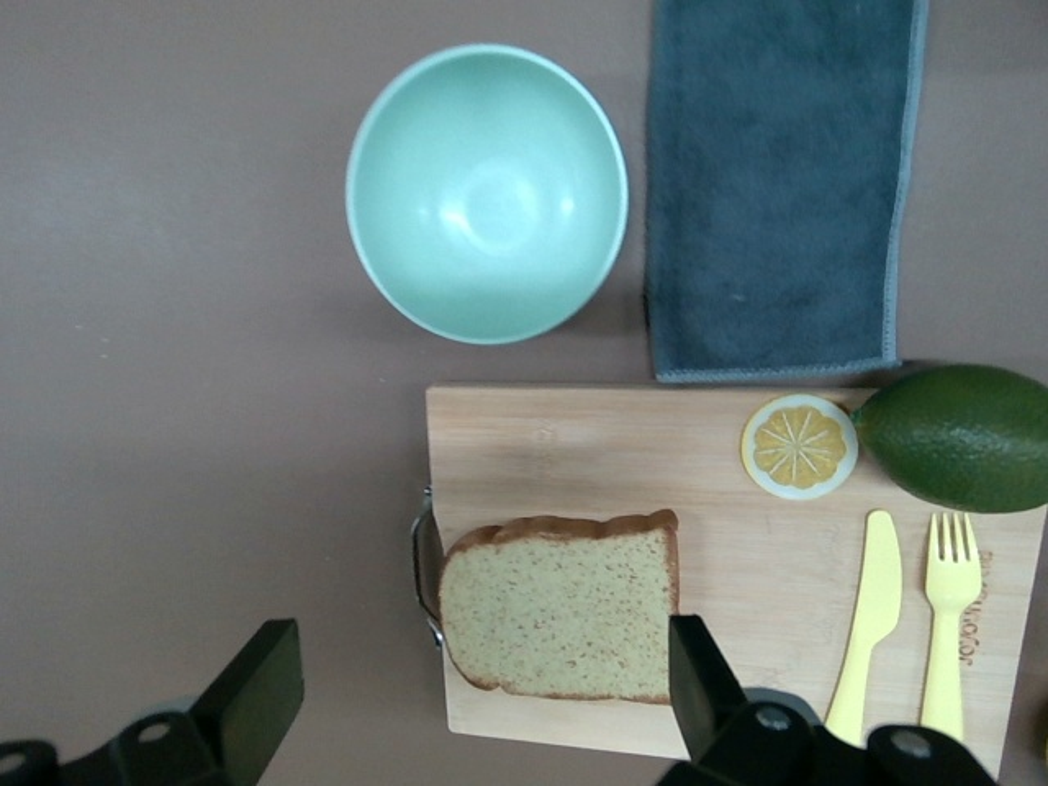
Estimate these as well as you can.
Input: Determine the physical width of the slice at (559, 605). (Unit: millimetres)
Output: About 138 mm.
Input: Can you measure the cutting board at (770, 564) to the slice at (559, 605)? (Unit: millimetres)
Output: About 122 mm.
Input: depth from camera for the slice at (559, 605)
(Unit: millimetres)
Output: About 367 mm.
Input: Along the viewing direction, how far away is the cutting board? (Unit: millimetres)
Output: About 355 mm.
